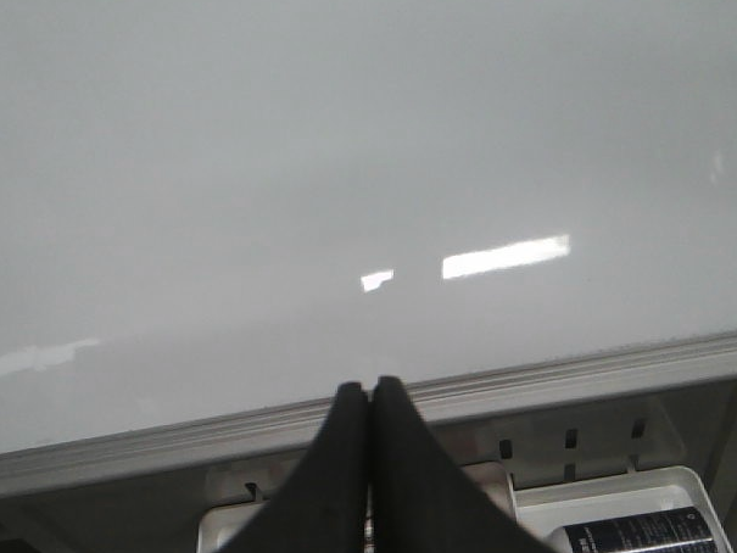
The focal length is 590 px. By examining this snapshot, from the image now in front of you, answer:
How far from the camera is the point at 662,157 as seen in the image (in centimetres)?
26.7

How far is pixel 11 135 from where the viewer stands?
27.2 centimetres

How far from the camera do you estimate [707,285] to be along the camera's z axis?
0.265m

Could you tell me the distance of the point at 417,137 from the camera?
27.0cm

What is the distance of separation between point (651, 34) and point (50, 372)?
314 millimetres

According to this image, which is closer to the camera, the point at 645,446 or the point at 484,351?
the point at 484,351

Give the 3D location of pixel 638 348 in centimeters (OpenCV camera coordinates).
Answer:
(11.2, 3.0, 24.9)

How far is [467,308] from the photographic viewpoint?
10.76 inches

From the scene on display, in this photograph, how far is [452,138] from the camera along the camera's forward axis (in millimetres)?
269

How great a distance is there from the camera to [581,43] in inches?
10.39

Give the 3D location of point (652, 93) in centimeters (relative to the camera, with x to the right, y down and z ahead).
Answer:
(12.7, -8.2, 26.6)

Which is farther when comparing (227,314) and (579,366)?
(227,314)

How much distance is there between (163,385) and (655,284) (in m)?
0.230

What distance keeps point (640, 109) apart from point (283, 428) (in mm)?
213

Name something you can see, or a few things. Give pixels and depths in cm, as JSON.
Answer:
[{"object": "white tray", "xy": [636, 508], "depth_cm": 38.3}, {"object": "label", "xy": [642, 540], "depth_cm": 36.7}]

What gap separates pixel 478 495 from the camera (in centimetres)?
7.6

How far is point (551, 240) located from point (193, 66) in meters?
0.180

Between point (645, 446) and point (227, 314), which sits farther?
point (645, 446)
